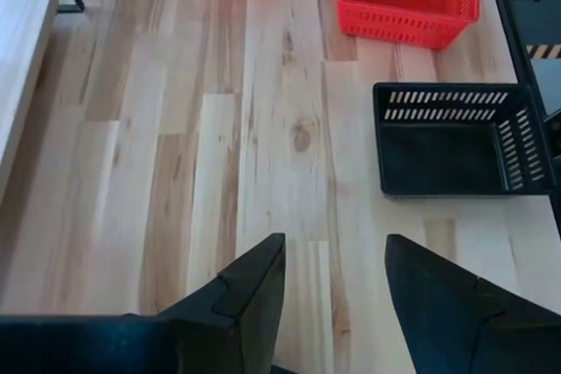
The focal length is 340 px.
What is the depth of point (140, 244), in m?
0.32
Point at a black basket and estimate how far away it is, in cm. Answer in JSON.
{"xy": [463, 146], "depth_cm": 36.4}
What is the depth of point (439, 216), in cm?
33.9
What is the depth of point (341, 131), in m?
0.37
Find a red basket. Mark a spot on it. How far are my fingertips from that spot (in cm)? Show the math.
Where the fingertips would meet: pixel (342, 251), depth: about 11.0 cm
Red basket: pixel (424, 22), depth: about 36.0 cm
Forward = object depth - fingertip depth = 36.0 - 11.0 = 25.0 cm
Right of the fingertips: about 11.1 cm
Down from the fingertips: about -20.0 cm
Total distance = sqrt(forward^2 + right^2 + down^2) = sqrt(25.0^2 + 11.1^2 + (-20.0)^2) = 33.9 cm
